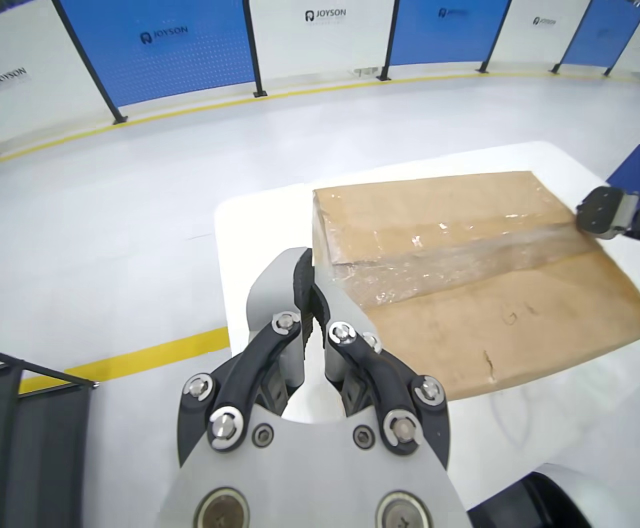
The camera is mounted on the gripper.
Between pixel [447, 188] and pixel [209, 116], the more distant from the lens is pixel [209, 116].
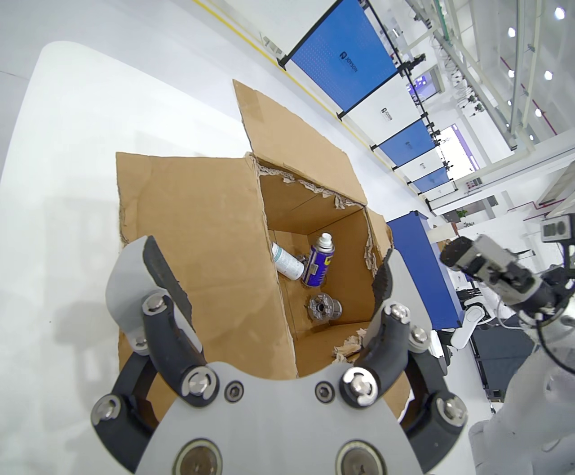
Between pixel [377, 21] and the blue spray can seen at [319, 264], the more distant from the lens is pixel [377, 21].
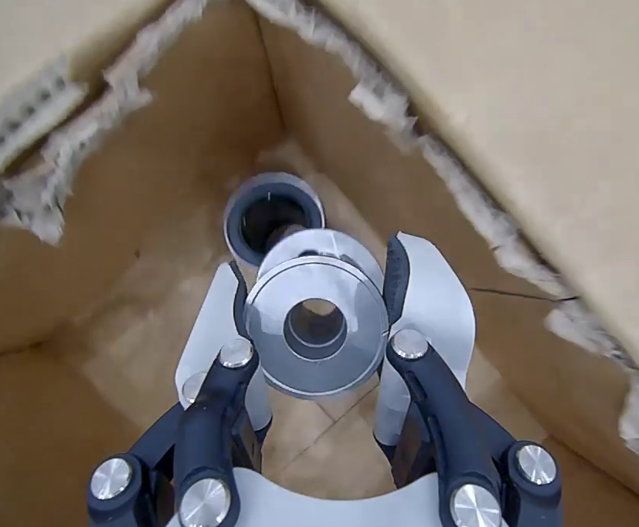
Between the box floor seen at [136, 349] and pixel [498, 445], the more distant from the lens is the box floor seen at [136, 349].
